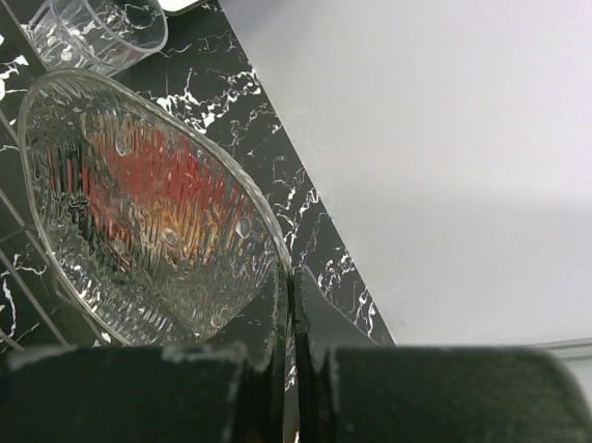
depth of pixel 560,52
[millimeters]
Depth: 510 mm.
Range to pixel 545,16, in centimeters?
49.8 cm from the camera.
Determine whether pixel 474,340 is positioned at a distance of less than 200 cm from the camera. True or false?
True.
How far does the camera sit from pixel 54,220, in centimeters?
Looks like 20.1 cm.
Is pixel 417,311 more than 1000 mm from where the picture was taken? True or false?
False.
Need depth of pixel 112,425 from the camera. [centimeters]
3.0 cm, roughly.
